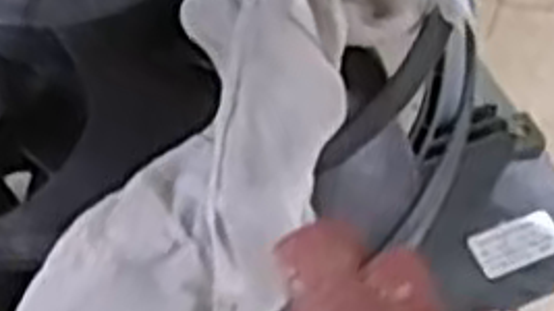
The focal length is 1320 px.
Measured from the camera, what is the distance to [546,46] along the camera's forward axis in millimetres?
834

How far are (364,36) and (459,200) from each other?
16.8 cm

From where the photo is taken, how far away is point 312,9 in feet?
1.815

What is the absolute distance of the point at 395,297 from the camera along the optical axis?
0.208 metres

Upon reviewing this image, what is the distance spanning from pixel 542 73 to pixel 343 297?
2.097ft

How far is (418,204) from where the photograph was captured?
634 mm

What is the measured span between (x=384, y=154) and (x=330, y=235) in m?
0.434

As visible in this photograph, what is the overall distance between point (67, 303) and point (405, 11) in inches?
7.78

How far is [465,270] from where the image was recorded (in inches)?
27.53

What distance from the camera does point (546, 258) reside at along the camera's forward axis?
0.711 meters

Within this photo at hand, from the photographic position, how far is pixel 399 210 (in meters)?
0.628

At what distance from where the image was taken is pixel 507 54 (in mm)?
828

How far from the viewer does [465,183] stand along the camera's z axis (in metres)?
0.724

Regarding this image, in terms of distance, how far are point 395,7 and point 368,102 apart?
1.95 inches

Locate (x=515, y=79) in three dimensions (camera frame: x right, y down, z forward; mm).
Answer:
(147, -47, 820)

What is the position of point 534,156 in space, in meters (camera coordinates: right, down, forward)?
(0.144, 0.000, 0.743)

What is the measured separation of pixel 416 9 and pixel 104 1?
0.138m

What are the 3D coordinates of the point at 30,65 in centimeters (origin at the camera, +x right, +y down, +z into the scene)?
(-11.2, -4.1, 59.9)
